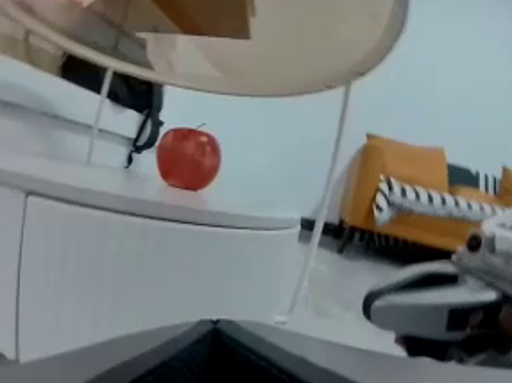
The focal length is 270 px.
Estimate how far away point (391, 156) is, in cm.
149.7
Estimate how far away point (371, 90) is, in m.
1.78
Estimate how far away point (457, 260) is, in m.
0.20
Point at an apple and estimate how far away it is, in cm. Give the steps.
Location: (188, 154)
Edges: (156, 153), (219, 164)
Span in pixels = √((219 - 156)² + (164 - 153)²) = 64 px
Real span ≈ 7.7 cm
Distance from the camera = focal length · real span / span in pixels = 270 · 7.7 / 64 = 32.5 cm
